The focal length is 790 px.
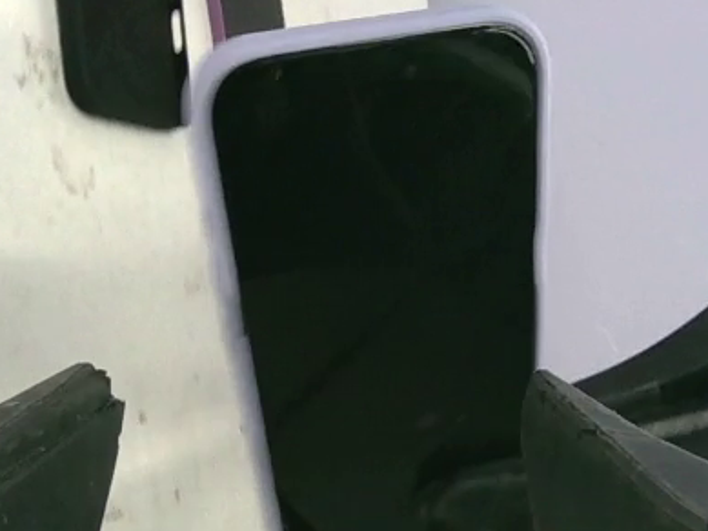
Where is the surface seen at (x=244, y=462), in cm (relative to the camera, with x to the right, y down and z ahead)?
(-5.8, 10.5, 41.6)

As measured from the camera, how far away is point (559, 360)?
0.797 meters

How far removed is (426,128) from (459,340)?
0.171ft

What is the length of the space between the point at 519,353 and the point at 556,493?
72 mm

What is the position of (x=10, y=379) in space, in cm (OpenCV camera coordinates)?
(-12.9, 4.3, 29.2)

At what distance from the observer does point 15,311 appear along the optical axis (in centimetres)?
29.9

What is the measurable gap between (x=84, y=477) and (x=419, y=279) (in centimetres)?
8.3

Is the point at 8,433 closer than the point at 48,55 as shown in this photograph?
Yes

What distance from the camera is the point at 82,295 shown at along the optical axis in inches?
13.07

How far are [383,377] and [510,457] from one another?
0.147ft

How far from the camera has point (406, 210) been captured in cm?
16.9

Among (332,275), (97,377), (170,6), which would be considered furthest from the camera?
(170,6)

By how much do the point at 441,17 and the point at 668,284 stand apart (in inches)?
26.30

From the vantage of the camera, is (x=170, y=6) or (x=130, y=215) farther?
(x=170, y=6)

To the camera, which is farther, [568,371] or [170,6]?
[568,371]

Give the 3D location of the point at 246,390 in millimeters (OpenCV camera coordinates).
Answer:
(-25, 29, 179)

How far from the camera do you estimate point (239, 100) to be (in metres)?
0.151

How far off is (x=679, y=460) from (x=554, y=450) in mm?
27

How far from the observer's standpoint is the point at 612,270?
0.778 meters

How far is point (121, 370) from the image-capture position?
0.344 m

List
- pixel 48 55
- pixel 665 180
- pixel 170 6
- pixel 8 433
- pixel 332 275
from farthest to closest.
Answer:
pixel 665 180 → pixel 170 6 → pixel 48 55 → pixel 332 275 → pixel 8 433

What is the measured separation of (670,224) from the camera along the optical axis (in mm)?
757

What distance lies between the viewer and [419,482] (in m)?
0.199
